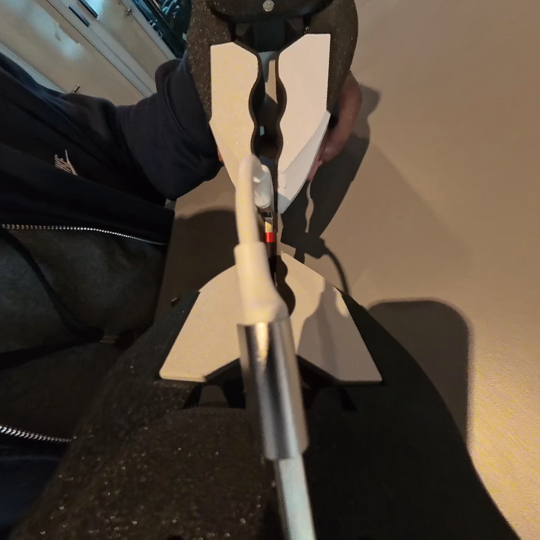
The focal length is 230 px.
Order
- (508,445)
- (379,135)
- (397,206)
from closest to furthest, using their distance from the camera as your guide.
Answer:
(508,445) → (397,206) → (379,135)

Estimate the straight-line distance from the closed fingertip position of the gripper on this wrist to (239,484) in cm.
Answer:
11.3

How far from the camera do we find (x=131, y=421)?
5.4cm

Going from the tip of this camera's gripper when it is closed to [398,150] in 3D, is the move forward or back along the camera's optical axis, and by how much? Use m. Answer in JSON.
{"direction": "forward", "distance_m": 0.026}

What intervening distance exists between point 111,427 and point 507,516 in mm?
143

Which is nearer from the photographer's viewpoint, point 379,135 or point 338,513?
point 338,513

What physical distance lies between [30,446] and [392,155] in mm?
326

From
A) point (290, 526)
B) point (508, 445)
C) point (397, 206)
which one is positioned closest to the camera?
point (290, 526)

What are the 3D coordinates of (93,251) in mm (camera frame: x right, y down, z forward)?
(-176, -19, 226)

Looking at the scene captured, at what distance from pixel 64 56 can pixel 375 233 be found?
315.3cm

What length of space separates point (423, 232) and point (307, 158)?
8.5cm

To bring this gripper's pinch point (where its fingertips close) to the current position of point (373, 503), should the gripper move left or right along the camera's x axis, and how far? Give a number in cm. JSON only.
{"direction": "right", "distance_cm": 1.8}

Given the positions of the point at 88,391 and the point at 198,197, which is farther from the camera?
the point at 198,197

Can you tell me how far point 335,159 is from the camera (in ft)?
0.666

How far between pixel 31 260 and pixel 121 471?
21.6 centimetres

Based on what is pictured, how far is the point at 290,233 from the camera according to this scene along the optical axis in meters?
0.199

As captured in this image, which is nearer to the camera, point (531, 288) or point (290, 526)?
point (290, 526)

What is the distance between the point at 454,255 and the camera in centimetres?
12.6

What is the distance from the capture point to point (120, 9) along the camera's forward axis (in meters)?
2.692

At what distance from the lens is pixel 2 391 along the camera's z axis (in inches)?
6.02

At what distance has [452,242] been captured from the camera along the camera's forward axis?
0.425 feet

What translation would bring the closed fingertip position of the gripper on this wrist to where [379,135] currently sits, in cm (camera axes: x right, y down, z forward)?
(8.9, -10.2, 4.0)

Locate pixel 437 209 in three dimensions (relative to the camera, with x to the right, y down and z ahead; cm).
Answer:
(10.4, -3.8, 14.0)

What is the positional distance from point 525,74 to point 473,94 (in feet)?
0.079

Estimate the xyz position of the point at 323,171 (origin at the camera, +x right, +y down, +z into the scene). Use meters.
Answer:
(0.048, -0.089, 0.205)

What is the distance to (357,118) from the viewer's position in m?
0.205

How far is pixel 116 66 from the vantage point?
2.378m
